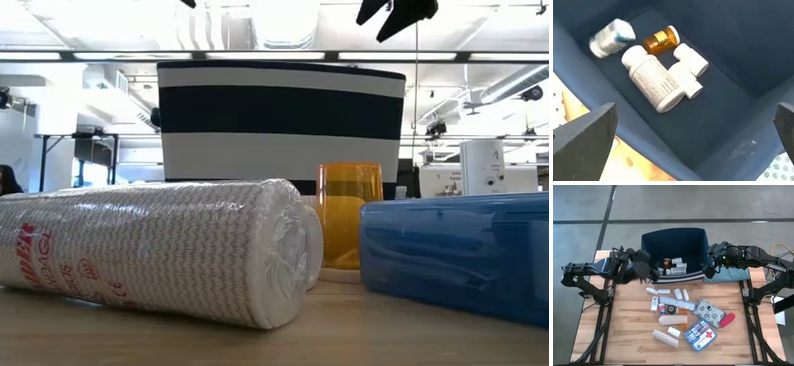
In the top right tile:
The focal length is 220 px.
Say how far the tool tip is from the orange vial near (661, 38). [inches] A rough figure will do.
15 inches

